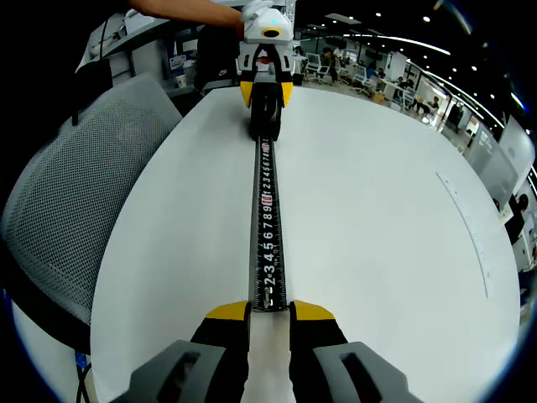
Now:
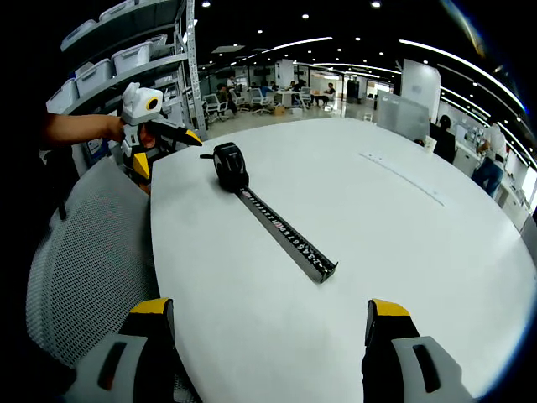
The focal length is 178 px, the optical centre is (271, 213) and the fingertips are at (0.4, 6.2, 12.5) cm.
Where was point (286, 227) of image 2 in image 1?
[273, 207]
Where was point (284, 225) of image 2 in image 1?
[273, 203]
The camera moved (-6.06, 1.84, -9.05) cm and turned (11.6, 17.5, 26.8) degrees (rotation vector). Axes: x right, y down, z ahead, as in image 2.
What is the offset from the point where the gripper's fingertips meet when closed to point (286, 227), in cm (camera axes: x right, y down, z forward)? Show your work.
Match in image 1: (273, 207)
Lens distortion: small
Corrected for the turn = (273, 207) rotated by (-11.6, -17.5, -26.8) degrees = (224, 256)
Parallax in x = 224 - 286 = -62 px
Pixels from centre = 224 - 271 = -47 px
Depth = (focal length × move right - pixels from centre × move ahead) / parallax = (178 × (-6.06) - (-47) × (-9.05)) / (-62) = (-1078.68 - 425.35) / (-62) = -1504.03 / (-62) = 24.3 cm
Right of the camera = (x - centre x) × depth / focal length = (286 - 271) × 24.3 / 178 = 2.0 cm
Down from the camera = (y - centre y) × depth / focal length = (227 - 213) × 24.3 / 178 = 1.9 cm
Offset = (right, down, depth) - fingertips = (2.0, 1.9, 24.3) - (0.4, 6.2, 12.5) = (1.6, -4.3, 11.8) cm
Is that point where the fingertips would close? no
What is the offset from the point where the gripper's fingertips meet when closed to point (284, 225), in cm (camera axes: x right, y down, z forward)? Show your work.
Match in image 1: (273, 203)
Lens distortion: small
Corrected for the turn = (273, 203) rotated by (-11.6, -17.5, -26.8) degrees = (222, 252)
Parallax in x = 222 - 284 = -62 px
Pixels from centre = 222 - 271 = -49 px
Depth = (focal length × move right - pixels from centre × move ahead) / parallax = (178 × (-6.06) - (-49) × (-9.05)) / (-62) = (-1078.68 - 443.45) / (-62) = -1522.13 / (-62) = 24.6 cm
Right of the camera = (x - centre x) × depth / focal length = (284 - 271) × 24.6 / 178 = 1.8 cm
Down from the camera = (y - centre y) × depth / focal length = (225 - 213) × 24.6 / 178 = 1.7 cm
Offset = (right, down, depth) - fingertips = (1.8, 1.7, 24.6) - (0.4, 6.2, 12.5) = (1.4, -4.5, 12.1) cm
Is that point where the fingertips would close? no
